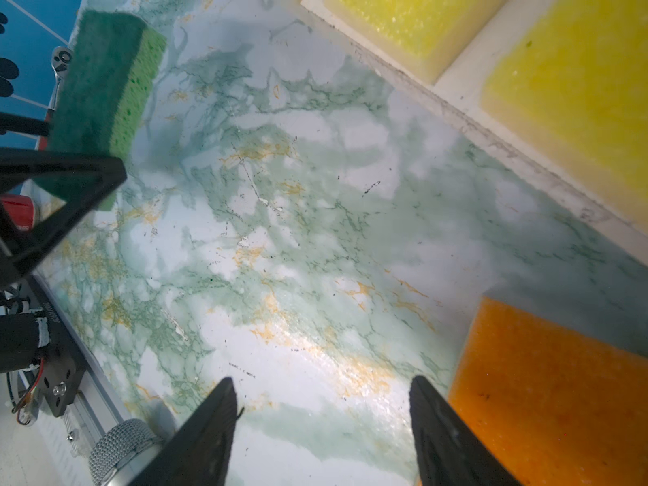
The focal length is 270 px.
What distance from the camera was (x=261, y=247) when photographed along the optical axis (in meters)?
0.217

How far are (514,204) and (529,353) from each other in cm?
7.0

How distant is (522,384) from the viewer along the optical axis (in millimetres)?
122

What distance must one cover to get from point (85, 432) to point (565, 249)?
452mm

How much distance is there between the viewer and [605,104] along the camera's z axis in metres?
0.067

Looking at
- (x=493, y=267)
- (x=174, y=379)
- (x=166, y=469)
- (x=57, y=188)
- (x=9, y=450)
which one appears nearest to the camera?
(x=166, y=469)

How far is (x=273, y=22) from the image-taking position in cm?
23.1

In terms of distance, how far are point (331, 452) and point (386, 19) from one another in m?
0.219

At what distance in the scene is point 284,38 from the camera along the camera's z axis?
22.4 cm

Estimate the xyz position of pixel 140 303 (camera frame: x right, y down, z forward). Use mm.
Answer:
(-188, 58, 279)

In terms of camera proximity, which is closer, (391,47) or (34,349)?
(391,47)

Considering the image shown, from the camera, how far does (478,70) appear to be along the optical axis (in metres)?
0.096

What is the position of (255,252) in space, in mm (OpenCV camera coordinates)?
(-54, 7, 219)

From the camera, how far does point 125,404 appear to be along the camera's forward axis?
27.5cm

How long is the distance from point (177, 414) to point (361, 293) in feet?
0.658

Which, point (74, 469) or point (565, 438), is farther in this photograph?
point (74, 469)

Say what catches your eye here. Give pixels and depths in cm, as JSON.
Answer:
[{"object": "light green underside", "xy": [135, 92], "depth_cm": 16.4}]

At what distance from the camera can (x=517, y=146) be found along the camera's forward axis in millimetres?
91
